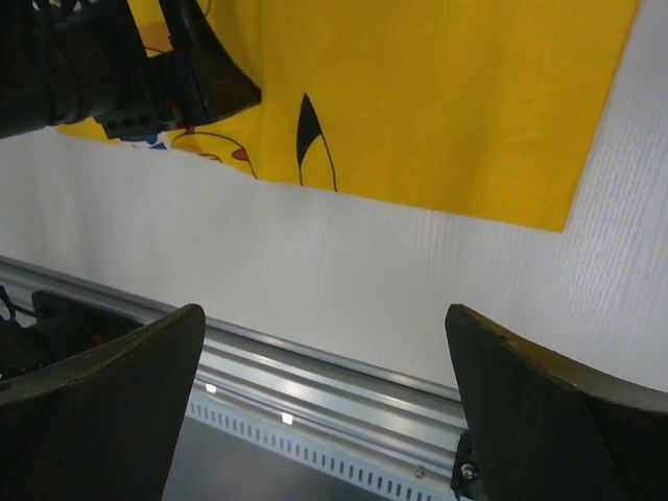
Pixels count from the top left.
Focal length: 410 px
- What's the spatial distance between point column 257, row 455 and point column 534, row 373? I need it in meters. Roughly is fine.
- 0.49 meters
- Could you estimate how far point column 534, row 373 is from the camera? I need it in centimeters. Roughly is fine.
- That's 9 centimeters.
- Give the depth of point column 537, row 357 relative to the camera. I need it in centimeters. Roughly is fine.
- Somewhere near 9 centimeters.
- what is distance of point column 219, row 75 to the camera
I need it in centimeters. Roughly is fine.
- It's about 29 centimeters away.
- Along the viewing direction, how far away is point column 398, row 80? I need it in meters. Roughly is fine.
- Estimated at 0.31 meters.
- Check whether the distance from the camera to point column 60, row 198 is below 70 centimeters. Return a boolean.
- true
